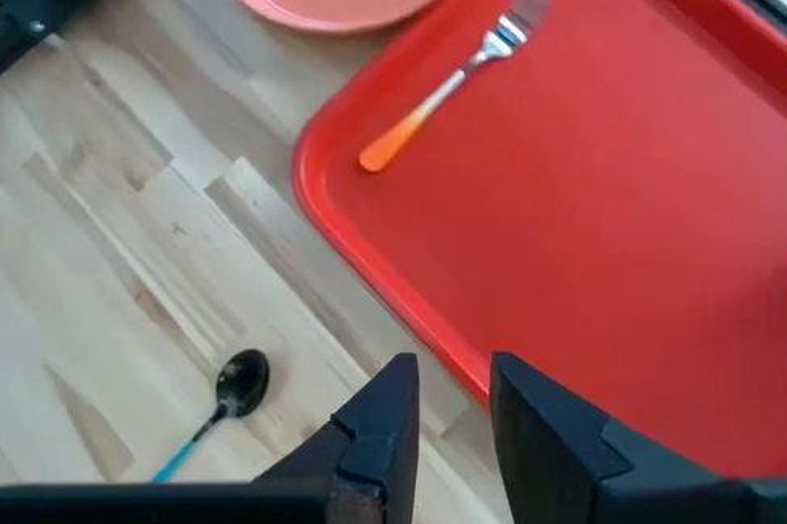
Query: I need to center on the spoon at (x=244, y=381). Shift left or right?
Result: left
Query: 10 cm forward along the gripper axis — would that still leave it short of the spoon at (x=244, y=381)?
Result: yep
